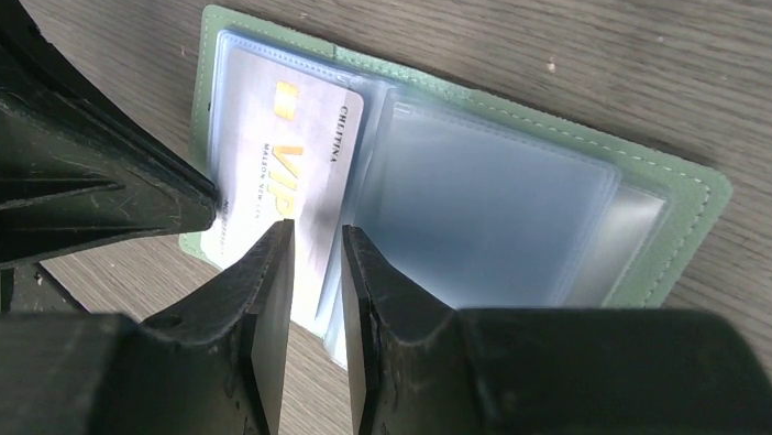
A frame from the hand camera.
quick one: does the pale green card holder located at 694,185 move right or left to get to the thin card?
left
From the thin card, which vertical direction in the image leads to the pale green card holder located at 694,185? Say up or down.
down
